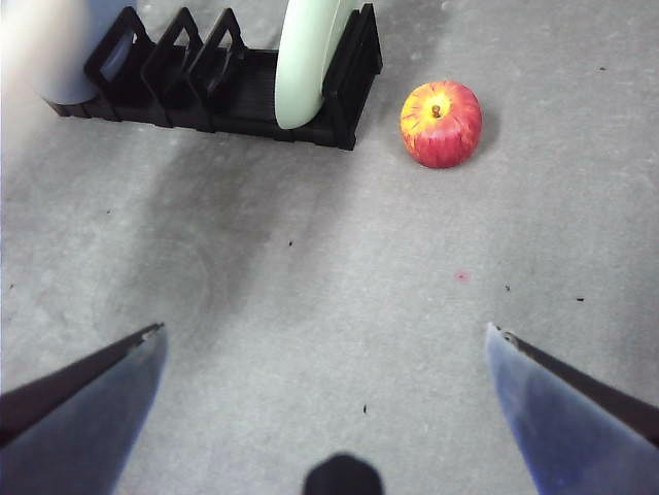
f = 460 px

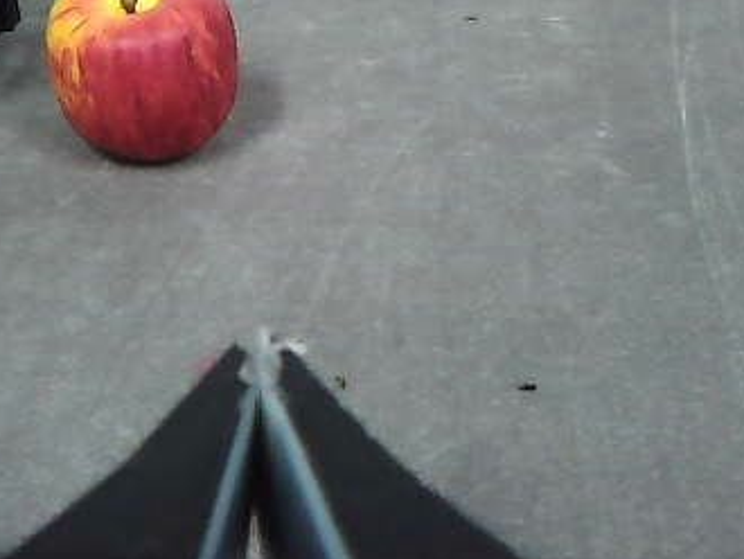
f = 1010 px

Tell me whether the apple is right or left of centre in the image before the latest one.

right

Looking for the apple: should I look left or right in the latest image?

left

